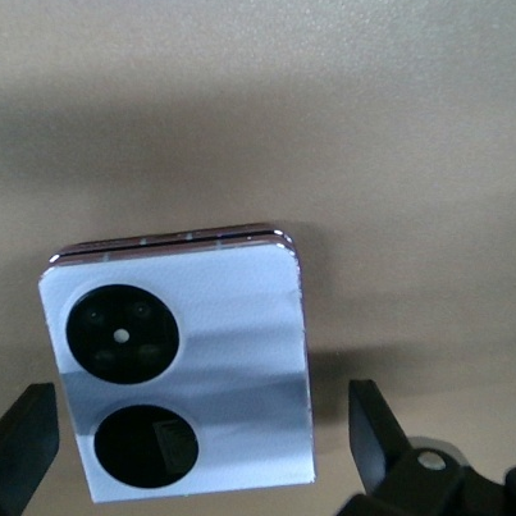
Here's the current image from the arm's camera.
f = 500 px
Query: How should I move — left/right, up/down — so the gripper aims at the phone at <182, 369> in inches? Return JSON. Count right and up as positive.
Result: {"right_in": -0.2, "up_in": 0.6}
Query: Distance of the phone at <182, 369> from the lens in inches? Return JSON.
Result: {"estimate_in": 5.7}
